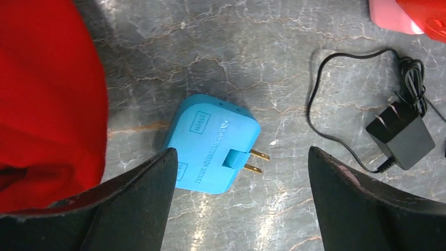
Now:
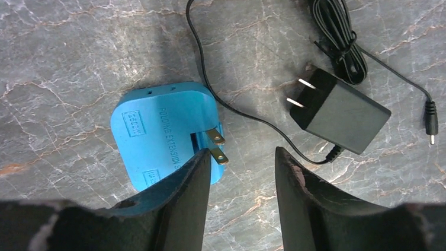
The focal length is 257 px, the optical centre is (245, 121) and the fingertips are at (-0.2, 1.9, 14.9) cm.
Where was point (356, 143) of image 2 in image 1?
[408, 161]
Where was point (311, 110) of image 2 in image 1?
[391, 130]
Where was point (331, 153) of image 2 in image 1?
[383, 166]
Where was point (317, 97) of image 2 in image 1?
[398, 122]
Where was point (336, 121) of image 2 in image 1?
[405, 142]
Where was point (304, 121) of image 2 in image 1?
[383, 137]
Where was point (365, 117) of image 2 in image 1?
[422, 143]
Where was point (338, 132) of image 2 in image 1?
[403, 149]
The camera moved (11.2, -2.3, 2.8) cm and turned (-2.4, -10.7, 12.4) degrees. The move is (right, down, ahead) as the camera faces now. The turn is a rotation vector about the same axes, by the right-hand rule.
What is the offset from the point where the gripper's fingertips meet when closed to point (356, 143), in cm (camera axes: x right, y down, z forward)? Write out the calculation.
Match in image 1: (408, 161)
Lens distortion: small
Without the rotation = (408, 161) rotated by (2.4, 10.7, -12.4) degrees = (489, 108)
Shift in x = 489 − 356 = 133 px
Pixels from centre = 489 − 245 = 244 px
Depth = (focal length × move right − pixels from centre × move ahead) ÷ shift = (257 × 11.2 − 244 × 2.8) ÷ 133 = (2878.4 − 683.2) ÷ 133 = 2195.2 ÷ 133 = 16.5 cm
Right of the camera = (x − centre x) × depth ÷ focal length = (356 − 245) × 16.5 ÷ 257 = 7.1 cm
Down from the camera = (y − centre y) × depth ÷ focal length = (143 − 121) × 16.5 ÷ 257 = 1.4 cm
From the fingertips = (right, down, depth) − fingertips = (7.1, 1.4, 16.5) − (-0.2, 1.9, 14.9) = (7.3, -0.5, 1.6) cm
Between the fingers? no
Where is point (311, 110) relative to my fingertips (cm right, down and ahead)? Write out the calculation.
Match in image 1: (391, 130)
Lens distortion: small
Without the rotation = (391, 130) rotated by (2.4, 10.7, -12.4) degrees = (460, 78)
Shift in x = 460 − 311 = 149 px
Pixels from centre = 460 − 245 = 215 px
Depth = (focal length × move right − pixels from centre × move ahead) ÷ shift = (257 × 11.2 − 215 × 2.8) ÷ 149 = (2878.4 − 602) ÷ 149 = 2276.4 ÷ 149 = 15.3 cm
Right of the camera = (x − centre x) × depth ÷ focal length = (311 − 245) × 15.3 ÷ 257 = 3.9 cm
Down from the camera = (y − centre y) × depth ÷ focal length = (110 − 121) × 15.3 ÷ 257 = -0.7 cm
From the fingertips = (right, down, depth) − fingertips = (3.9, -0.7, 15.3) − (-0.2, 1.9, 14.9) = (4.1, -2.6, 0.4) cm
Between the fingers? no
